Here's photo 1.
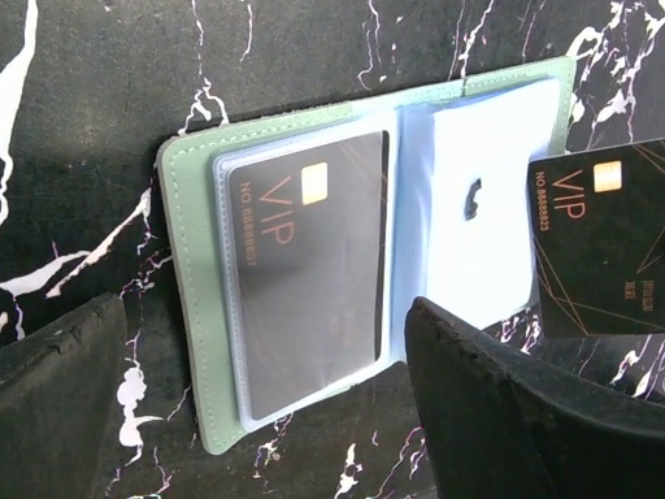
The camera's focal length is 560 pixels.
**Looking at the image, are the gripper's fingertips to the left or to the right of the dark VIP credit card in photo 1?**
left

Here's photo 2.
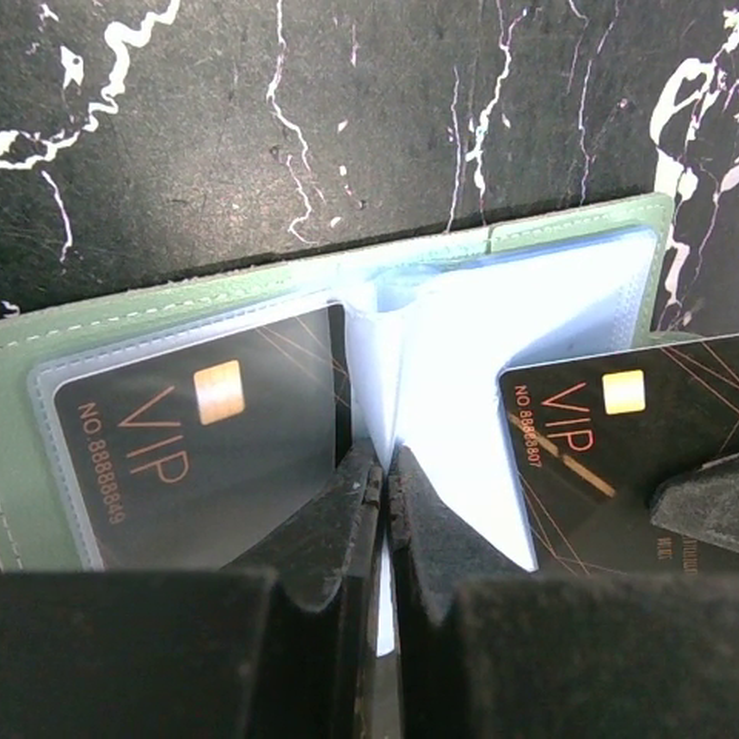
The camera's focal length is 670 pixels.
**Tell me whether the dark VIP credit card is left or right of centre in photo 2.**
right

